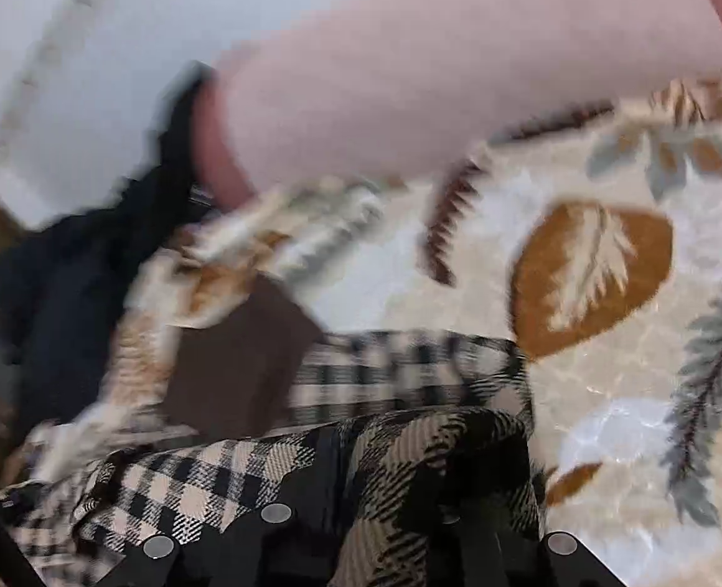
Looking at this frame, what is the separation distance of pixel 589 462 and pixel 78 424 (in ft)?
1.847

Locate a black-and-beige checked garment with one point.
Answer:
(211, 483)

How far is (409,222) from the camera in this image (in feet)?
1.198

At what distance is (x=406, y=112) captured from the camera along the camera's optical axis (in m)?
0.378

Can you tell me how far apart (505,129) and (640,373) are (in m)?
0.285

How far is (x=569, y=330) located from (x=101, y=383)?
53.1 cm

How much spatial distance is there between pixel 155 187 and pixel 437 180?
0.393 m

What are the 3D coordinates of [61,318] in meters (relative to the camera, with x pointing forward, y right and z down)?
(0.400, -0.406, 0.021)

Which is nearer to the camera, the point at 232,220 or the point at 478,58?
the point at 478,58

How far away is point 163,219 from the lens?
494mm

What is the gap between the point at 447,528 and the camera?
0.065 m

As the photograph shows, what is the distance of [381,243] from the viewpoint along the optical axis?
361mm

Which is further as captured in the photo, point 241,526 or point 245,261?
point 245,261

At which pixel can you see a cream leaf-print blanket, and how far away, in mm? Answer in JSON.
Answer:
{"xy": [641, 409], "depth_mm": 166}

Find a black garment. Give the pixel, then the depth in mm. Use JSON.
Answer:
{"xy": [62, 297], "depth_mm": 405}

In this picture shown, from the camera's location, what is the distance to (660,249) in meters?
0.213

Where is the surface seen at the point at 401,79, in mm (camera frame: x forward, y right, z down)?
(360, 43, -230)

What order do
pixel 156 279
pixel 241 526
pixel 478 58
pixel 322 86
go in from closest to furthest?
pixel 241 526
pixel 478 58
pixel 322 86
pixel 156 279

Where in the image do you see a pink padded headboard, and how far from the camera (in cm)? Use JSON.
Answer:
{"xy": [454, 66], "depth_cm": 33.9}

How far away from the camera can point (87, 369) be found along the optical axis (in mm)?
409

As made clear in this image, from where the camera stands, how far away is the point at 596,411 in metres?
0.179
